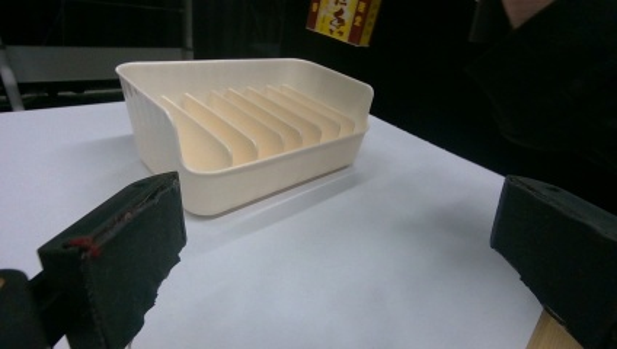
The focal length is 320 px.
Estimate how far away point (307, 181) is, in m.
0.341
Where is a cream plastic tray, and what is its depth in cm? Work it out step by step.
Location: (251, 124)
Edge pixels: (136, 139), (365, 132)
Size in pixels = √((365 - 136)² + (139 - 132)²) = 229 px
True size ≈ 22.7 cm
Distance = focal length × true size / size in pixels = 320 × 22.7 / 229 = 31.7 cm
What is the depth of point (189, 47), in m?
1.686
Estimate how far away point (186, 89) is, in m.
0.325
